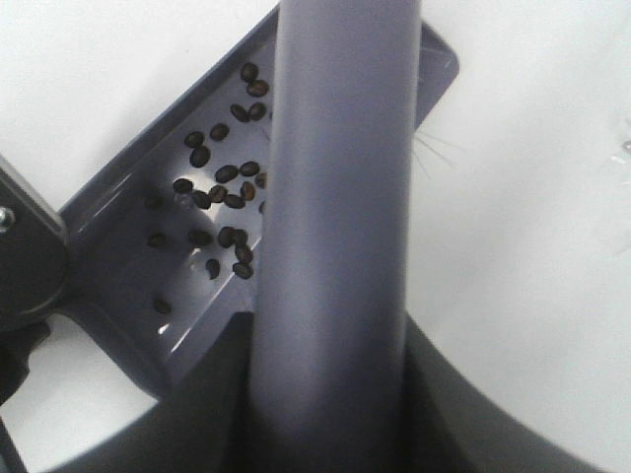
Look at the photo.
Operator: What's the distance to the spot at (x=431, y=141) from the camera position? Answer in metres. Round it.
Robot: roughly 0.27 m
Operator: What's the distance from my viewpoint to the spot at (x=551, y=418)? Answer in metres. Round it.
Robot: roughly 0.26 m
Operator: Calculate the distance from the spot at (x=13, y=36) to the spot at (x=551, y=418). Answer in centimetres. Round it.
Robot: roughly 36 cm
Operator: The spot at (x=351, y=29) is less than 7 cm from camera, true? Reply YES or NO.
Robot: NO
